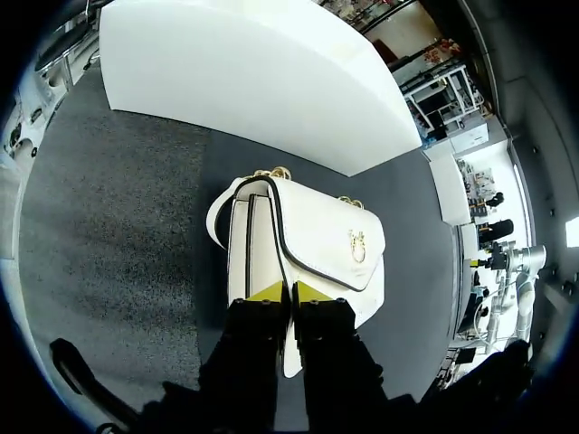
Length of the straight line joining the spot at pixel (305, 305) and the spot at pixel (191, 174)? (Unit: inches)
6.9 inches
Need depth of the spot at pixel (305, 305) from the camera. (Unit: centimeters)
8.5 centimeters
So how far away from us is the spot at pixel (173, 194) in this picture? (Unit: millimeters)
171 millimeters
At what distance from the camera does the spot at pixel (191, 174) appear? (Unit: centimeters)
18.5 centimeters
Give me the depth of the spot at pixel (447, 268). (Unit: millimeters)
659 millimeters
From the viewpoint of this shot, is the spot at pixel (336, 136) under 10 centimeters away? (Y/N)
N
